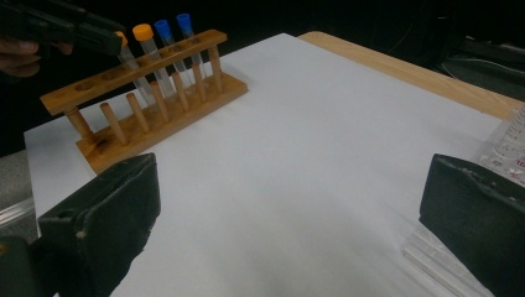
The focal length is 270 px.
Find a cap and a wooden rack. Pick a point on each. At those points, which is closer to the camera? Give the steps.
Cap: at (143, 32), depth ≈ 31.1 cm
Wooden rack: at (135, 133), depth ≈ 35.0 cm
Depths: 31.1 < 35.0
Closer: cap
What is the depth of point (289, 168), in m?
0.30
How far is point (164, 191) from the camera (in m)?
0.30
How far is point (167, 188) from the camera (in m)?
0.30
